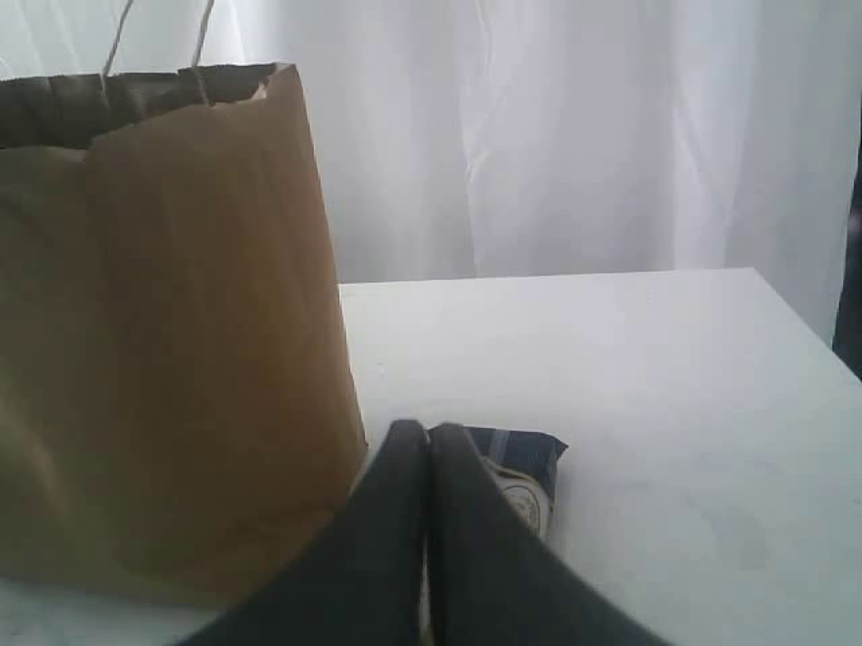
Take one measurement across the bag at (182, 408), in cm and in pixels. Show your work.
Real size ≈ 30.2 cm
Edges: (182, 70), (182, 600)
Apparent size = 600 − 70 = 530 px
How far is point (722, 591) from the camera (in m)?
0.348
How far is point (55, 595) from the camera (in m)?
0.381
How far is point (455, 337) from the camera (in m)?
0.631
